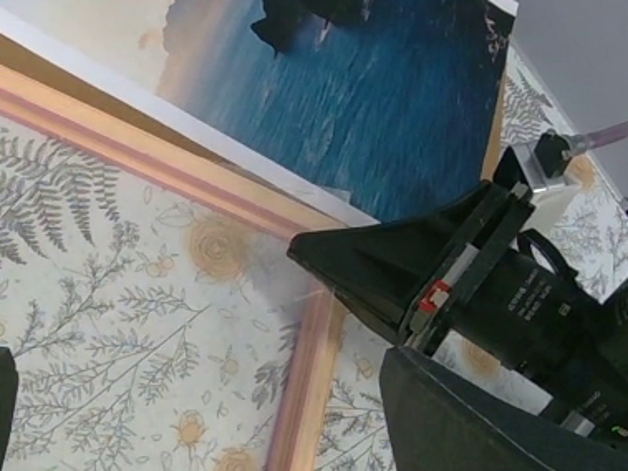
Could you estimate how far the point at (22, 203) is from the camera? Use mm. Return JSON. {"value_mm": 404}
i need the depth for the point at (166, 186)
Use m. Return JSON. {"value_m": 0.452}
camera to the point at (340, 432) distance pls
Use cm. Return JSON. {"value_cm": 46.6}
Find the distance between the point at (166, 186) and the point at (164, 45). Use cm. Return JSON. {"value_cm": 10.4}
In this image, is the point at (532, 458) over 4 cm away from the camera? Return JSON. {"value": true}
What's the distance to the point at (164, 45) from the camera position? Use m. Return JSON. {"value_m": 0.484}
